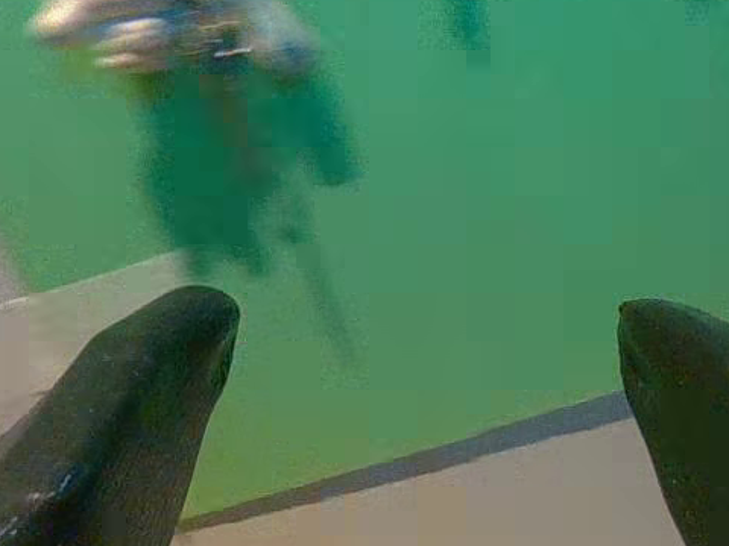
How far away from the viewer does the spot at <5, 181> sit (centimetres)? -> Around 21.3 centimetres
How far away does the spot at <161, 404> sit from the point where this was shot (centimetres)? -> Around 7.3 centimetres
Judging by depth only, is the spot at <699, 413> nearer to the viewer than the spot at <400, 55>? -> Yes
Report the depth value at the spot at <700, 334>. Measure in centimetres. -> Around 8.2 centimetres
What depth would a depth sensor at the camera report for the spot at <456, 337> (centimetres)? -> Around 26.9 centimetres
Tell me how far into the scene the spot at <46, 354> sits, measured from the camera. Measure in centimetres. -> Around 24.7 centimetres
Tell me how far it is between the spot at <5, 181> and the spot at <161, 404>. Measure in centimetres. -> Around 17.8 centimetres
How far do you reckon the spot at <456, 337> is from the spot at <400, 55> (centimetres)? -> Around 12.1 centimetres
